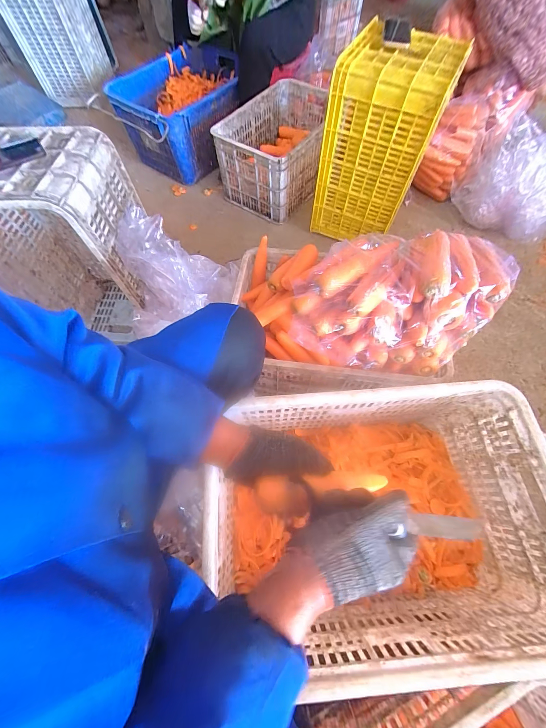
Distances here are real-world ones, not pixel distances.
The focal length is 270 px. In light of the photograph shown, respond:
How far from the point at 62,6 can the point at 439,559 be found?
2.66m

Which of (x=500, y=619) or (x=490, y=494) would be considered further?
(x=490, y=494)

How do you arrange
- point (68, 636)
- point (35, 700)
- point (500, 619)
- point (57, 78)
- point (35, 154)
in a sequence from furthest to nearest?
1. point (57, 78)
2. point (35, 154)
3. point (500, 619)
4. point (68, 636)
5. point (35, 700)

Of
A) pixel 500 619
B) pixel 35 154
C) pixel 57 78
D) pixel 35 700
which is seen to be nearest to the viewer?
pixel 35 700

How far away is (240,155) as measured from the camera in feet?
3.49

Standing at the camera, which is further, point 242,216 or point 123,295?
point 242,216

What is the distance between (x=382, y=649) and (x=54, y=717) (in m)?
0.48

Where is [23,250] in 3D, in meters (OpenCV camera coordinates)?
(-0.718, -0.325, 0.786)

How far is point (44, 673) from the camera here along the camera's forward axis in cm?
14.2

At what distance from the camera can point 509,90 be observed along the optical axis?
3.650 feet

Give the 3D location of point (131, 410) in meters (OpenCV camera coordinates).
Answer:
(-0.157, 0.052, 0.302)

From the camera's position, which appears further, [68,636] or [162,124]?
[162,124]

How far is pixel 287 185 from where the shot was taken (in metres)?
1.10

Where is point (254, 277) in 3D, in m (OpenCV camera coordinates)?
(-0.054, -0.253, 0.800)

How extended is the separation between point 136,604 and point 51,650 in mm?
73

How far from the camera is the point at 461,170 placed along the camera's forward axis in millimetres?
1118

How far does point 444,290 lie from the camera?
18.55 inches

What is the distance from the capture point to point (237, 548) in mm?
592

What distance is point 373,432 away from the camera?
2.456ft

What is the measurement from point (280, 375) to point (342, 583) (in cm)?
49.0

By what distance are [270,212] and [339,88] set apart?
0.50m

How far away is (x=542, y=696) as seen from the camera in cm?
44.0

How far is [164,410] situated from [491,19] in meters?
1.81
